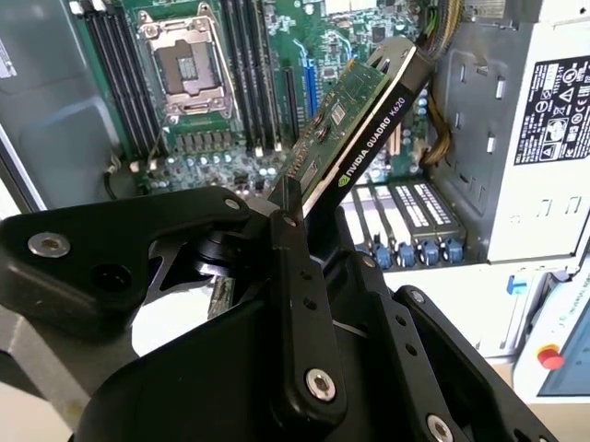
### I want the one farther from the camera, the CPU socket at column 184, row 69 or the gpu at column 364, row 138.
CPU socket

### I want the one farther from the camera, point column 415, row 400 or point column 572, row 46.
point column 572, row 46

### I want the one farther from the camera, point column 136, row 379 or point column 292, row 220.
point column 292, row 220

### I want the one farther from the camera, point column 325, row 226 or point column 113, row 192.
point column 113, row 192

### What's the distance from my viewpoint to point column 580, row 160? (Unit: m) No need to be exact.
0.24

